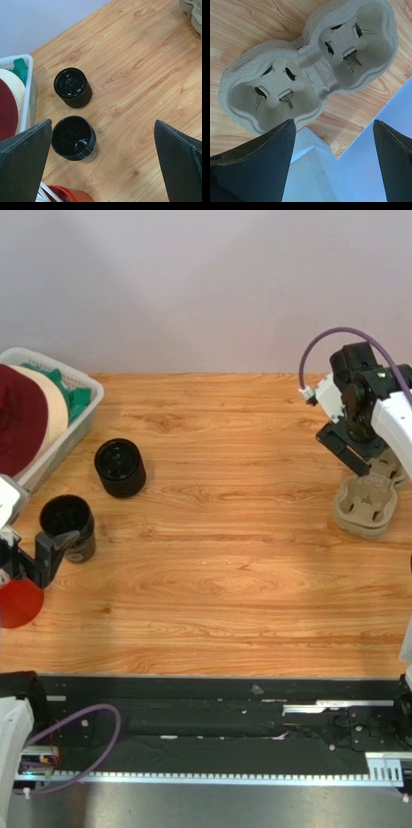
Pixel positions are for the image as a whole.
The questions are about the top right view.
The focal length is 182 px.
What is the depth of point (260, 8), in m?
0.212
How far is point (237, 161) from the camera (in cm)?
6.3
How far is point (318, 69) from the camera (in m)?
0.197
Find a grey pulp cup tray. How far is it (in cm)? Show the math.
Position in the image: (310, 80)
Opposite edges: (229, 117), (394, 15)
Apparent size = √((394 - 229)² + (117 - 15)²) = 194 px
Actual size ≈ 21.6 cm
Depth = focal length × actual size / apparent size = 182 × 21.6 / 194 = 20.3 cm
